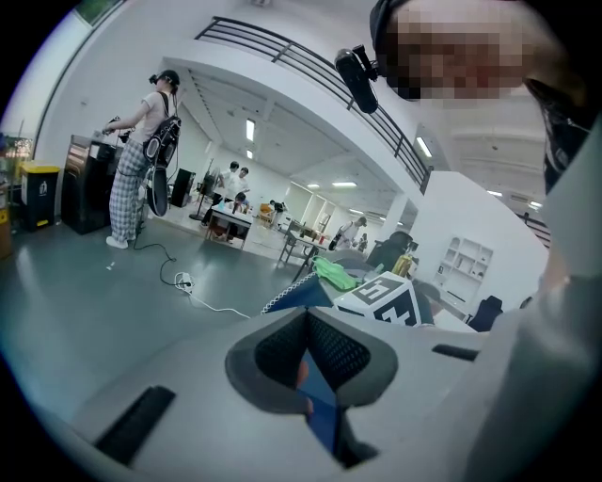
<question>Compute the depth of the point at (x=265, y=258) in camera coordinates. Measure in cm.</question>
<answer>The distance between the lens and the point at (x=265, y=258) is 218.1 cm.</answer>
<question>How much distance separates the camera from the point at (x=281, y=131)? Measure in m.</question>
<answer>Seen from the camera, the point at (x=281, y=131) lies at a depth of 2.938 m.</answer>
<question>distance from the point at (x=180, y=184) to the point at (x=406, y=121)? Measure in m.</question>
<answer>The direct distance between the point at (x=180, y=184) and the point at (x=406, y=121) works out to 6.287 m.</answer>
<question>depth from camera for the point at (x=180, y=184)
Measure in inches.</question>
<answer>From where the picture was taken, the point at (x=180, y=184) is about 122.2 in away.</answer>
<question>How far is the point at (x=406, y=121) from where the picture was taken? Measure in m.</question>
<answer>Along the camera's viewing axis, the point at (x=406, y=121) is 2.518 m out.</answer>
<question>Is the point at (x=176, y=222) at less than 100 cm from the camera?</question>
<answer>no</answer>
